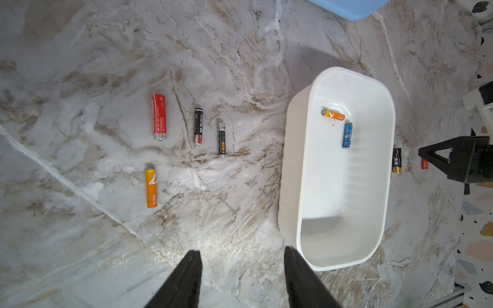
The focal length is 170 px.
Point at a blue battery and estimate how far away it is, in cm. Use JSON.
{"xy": [347, 135], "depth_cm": 29.7}
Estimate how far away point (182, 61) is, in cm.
21.2
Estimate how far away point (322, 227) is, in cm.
30.2
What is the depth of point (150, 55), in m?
0.200
